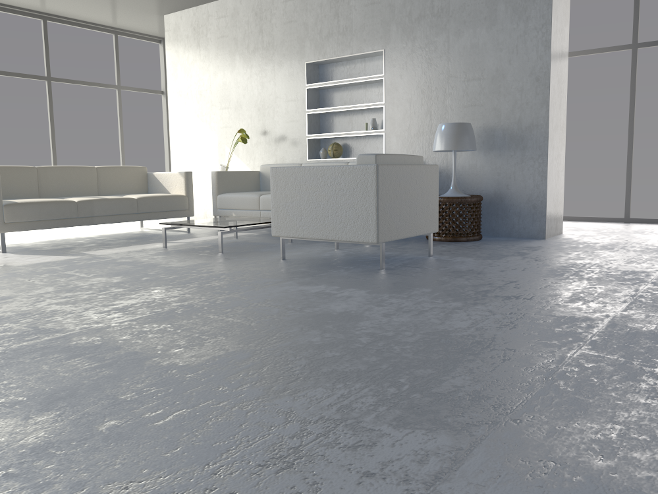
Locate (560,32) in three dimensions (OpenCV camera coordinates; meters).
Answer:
(1.84, -1.71, 4.65)

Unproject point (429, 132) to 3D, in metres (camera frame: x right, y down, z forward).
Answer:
(0.89, -1.01, 5.18)

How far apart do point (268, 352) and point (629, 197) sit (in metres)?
5.28

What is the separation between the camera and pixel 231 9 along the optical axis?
254 inches

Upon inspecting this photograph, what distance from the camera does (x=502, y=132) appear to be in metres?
4.79

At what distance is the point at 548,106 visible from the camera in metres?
4.55

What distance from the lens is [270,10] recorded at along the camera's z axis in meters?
6.12

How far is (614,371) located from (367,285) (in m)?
1.40

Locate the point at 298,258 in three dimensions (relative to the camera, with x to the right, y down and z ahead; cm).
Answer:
(-20, 7, 384)

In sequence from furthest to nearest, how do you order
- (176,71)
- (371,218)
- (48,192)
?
(176,71), (48,192), (371,218)

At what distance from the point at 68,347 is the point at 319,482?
1191 mm

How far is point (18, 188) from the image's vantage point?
16.3 ft

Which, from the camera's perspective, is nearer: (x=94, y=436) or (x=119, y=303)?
(x=94, y=436)

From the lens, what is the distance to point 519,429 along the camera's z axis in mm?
1242

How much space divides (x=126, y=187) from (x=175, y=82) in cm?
195

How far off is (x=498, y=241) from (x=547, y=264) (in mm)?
1164

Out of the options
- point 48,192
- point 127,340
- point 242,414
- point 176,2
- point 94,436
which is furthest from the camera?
point 176,2

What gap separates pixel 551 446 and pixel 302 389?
2.00 feet

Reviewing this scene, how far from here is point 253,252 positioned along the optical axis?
417cm

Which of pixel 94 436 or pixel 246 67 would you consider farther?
pixel 246 67

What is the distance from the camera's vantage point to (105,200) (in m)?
4.97

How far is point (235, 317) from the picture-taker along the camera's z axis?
7.41 ft

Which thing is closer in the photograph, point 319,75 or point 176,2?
point 319,75
